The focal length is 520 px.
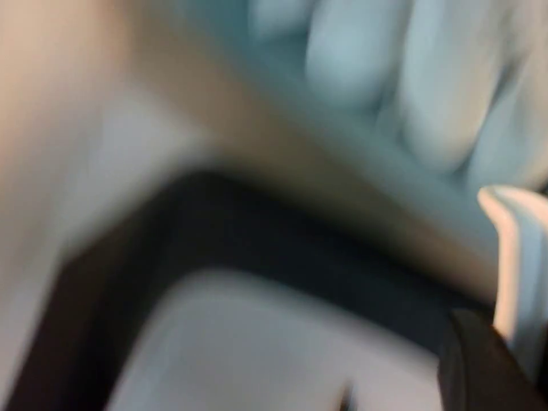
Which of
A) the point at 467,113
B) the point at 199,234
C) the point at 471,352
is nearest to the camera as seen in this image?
the point at 471,352

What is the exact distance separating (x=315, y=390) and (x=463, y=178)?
0.432 feet

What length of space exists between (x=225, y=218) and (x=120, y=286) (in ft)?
0.213

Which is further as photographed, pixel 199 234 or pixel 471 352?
pixel 199 234

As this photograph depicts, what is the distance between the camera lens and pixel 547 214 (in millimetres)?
111

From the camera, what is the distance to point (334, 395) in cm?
26.5

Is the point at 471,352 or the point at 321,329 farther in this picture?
the point at 321,329

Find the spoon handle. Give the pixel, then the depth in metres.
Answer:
[526,257], 0.110 metres

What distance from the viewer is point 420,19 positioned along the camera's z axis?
0.770 feet

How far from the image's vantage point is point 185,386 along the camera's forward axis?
275 millimetres

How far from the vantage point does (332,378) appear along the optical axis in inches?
10.47

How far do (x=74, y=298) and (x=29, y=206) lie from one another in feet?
0.181

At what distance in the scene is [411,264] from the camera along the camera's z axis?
26.3cm

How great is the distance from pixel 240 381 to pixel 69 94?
17.8 centimetres

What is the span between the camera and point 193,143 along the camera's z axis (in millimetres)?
282

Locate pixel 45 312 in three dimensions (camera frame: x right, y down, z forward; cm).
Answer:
(-12.1, 5.7, 28.8)

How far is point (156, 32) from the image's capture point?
11.16 inches

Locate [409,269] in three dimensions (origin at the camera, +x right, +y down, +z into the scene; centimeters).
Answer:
(7.0, 3.3, 26.3)
